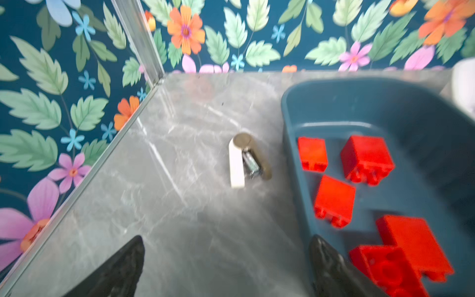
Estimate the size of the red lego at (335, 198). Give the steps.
Real span ~ 4.2 cm
Edge pixels: (329, 221), (341, 182)
Span in the image = sqrt((341 - 329)**2 + (221 - 182)**2) = 41 px
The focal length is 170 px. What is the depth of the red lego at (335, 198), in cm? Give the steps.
Distance = focal length * real span / span in the image = 170 * 4.2 / 41 = 17.4 cm
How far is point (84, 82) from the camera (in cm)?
28.8
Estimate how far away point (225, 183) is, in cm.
20.8
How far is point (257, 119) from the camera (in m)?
0.279
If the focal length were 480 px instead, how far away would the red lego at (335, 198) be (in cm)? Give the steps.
Distance = focal length * real span / span in the image = 480 * 4.2 / 41 = 49.2 cm
